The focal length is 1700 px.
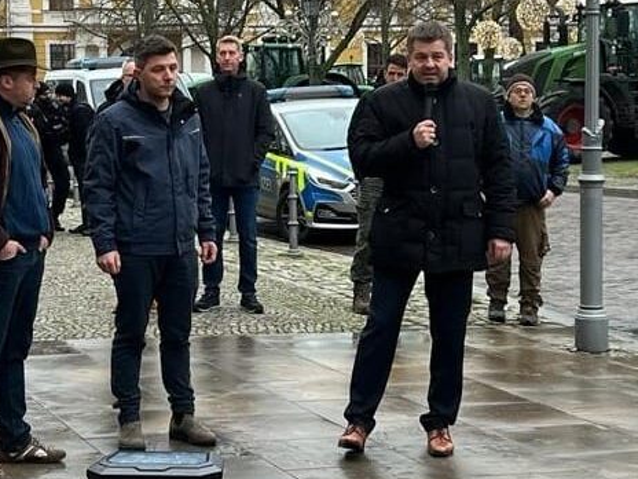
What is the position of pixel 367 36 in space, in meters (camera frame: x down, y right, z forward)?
(-7.45, 1.79, 62.68)

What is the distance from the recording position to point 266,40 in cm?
4715

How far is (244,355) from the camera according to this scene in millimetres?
11000

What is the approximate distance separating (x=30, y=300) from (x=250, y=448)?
1.29 metres

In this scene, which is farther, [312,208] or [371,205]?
[312,208]

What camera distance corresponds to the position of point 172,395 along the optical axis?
815 cm

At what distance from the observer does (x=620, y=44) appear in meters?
34.8

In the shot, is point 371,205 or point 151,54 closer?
point 151,54

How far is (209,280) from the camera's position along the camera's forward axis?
1333 cm

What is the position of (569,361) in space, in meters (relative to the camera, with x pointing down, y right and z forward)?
(0.77, 1.59, 10.86)

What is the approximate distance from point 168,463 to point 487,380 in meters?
5.06

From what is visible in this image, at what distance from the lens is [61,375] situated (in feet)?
33.3

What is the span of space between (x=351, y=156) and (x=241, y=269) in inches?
221

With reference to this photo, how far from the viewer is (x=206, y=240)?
27.3 ft

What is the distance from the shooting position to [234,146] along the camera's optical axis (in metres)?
13.2

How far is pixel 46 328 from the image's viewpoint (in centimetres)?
1232

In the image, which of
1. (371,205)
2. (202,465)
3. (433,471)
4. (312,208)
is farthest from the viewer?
(312,208)

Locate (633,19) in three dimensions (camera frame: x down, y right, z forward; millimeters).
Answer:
(-4475, 6408, 35008)

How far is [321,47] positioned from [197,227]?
37.5 m

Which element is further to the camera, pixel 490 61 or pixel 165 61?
pixel 490 61

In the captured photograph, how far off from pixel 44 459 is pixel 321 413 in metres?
1.87

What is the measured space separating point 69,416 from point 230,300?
5.18 meters

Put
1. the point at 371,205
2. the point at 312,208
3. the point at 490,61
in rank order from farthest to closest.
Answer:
1. the point at 490,61
2. the point at 312,208
3. the point at 371,205
